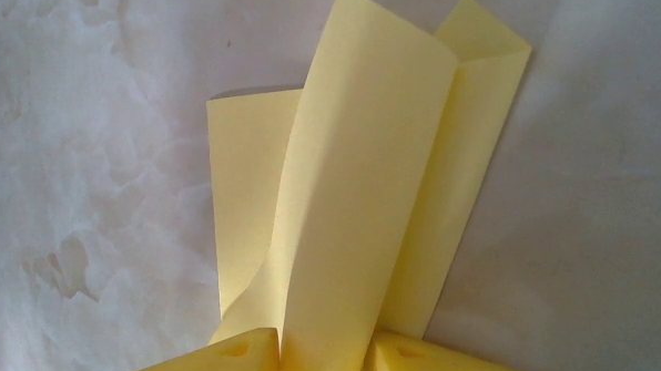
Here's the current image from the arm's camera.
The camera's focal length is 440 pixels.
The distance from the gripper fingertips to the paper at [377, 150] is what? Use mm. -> ~46 millimeters
